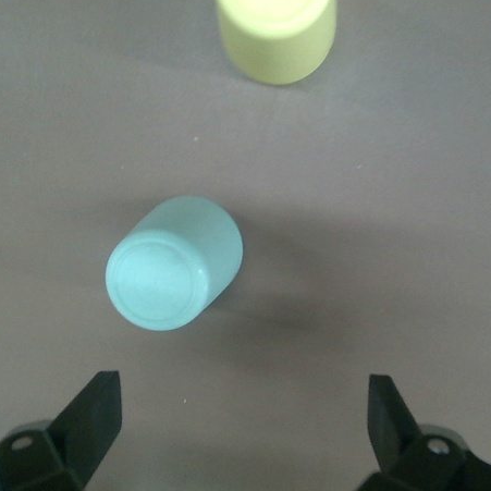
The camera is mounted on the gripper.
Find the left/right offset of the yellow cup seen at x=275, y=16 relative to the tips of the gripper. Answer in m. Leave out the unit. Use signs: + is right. 0.011
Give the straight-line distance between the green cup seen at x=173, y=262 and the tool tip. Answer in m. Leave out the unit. 0.078
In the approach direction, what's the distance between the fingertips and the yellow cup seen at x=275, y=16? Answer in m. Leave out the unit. 0.050
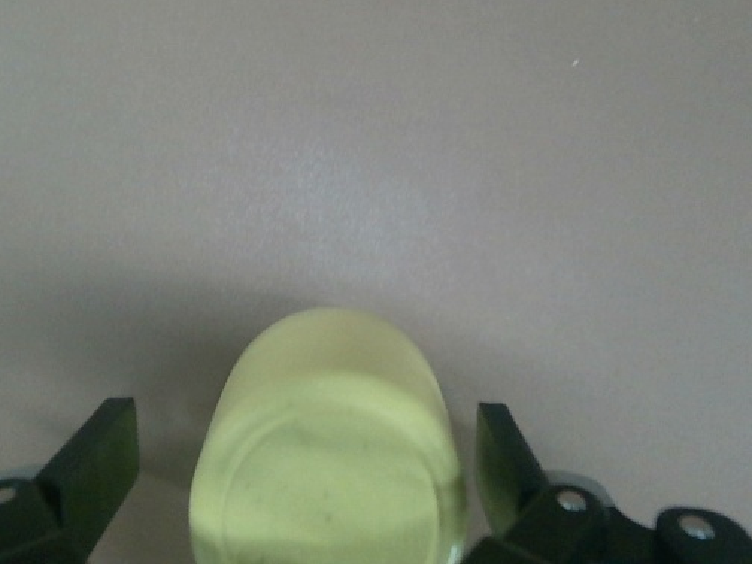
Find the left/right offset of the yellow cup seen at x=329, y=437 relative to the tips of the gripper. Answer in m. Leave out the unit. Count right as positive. 0.006
